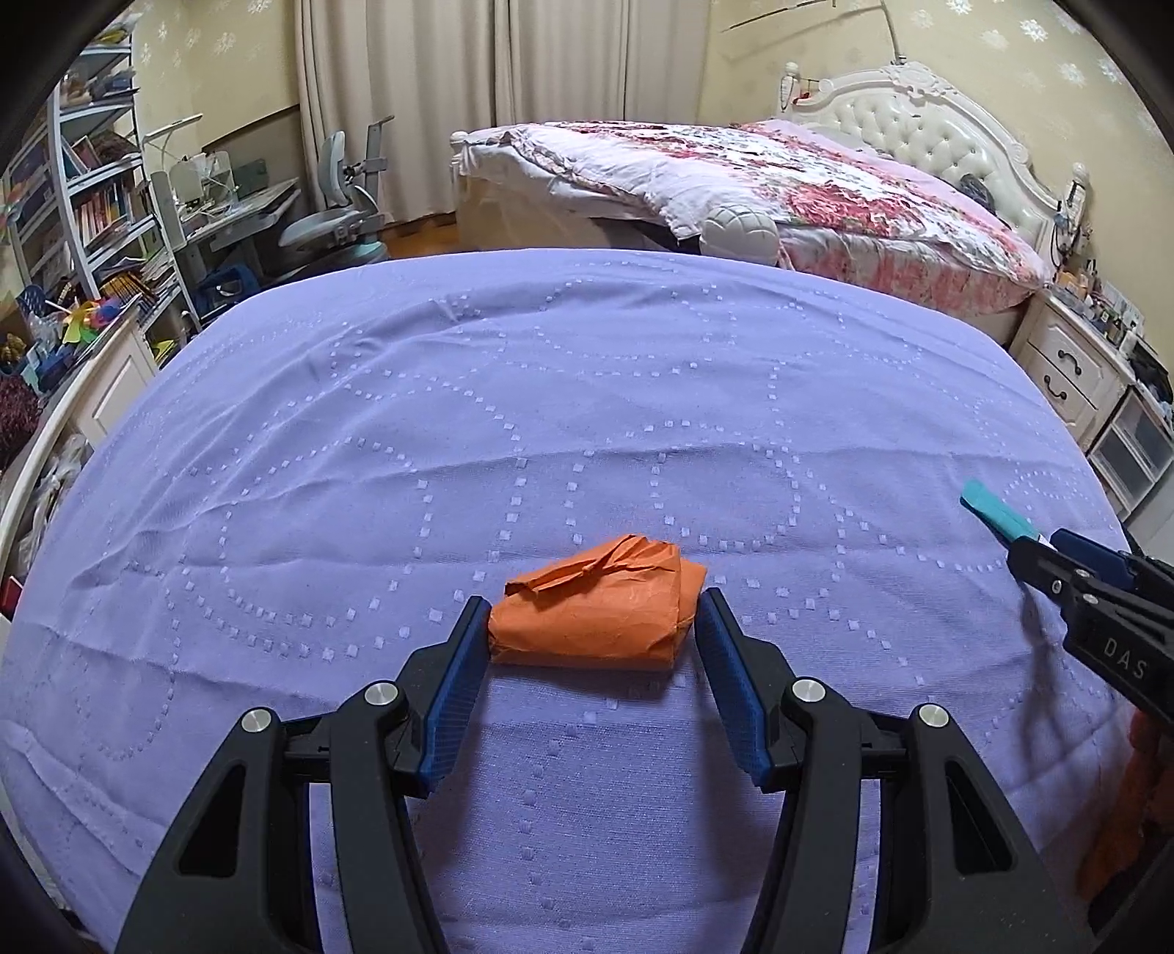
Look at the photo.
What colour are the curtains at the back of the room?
Beige
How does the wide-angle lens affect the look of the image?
It bends the scene with fisheye distortion and leaves dark, rounded corners.
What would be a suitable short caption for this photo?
Gripper holding folded orange paper in a bedroom
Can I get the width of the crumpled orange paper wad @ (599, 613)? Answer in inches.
About 1.3in.
